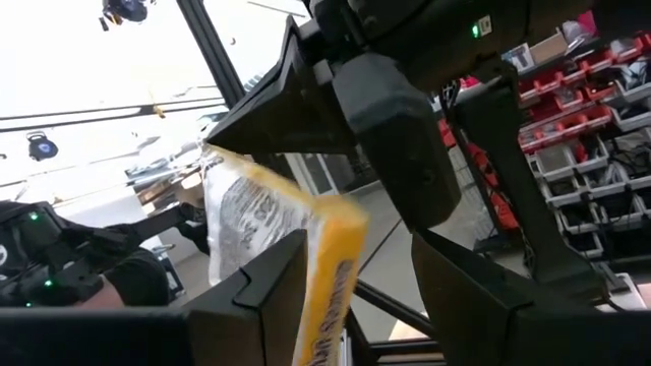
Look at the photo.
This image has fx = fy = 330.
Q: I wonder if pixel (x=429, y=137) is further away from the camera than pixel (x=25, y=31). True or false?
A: false
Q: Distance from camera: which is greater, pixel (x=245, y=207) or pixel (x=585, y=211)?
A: pixel (x=585, y=211)
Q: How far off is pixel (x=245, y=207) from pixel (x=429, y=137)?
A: 0.09 m
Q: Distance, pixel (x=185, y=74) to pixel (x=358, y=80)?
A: 3.70 m
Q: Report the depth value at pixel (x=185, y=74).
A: 3.32 m
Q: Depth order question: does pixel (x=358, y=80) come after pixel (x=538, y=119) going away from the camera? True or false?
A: false
